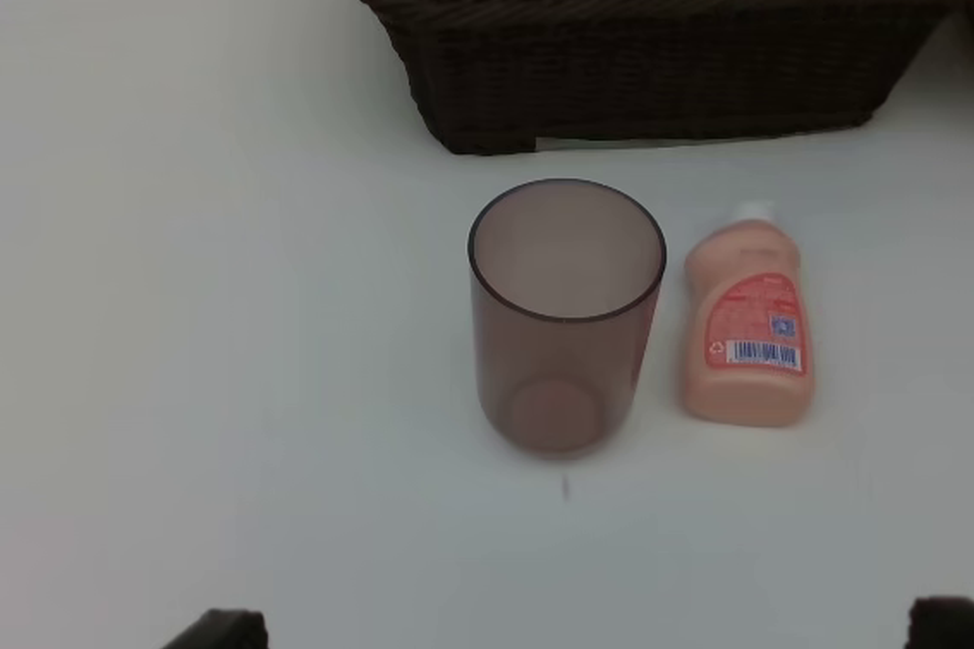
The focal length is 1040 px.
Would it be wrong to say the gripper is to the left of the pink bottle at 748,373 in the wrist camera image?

no

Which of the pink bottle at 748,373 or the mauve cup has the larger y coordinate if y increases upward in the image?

the mauve cup

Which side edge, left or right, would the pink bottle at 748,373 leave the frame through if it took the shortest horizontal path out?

right

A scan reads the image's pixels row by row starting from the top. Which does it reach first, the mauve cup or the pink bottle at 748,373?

the mauve cup

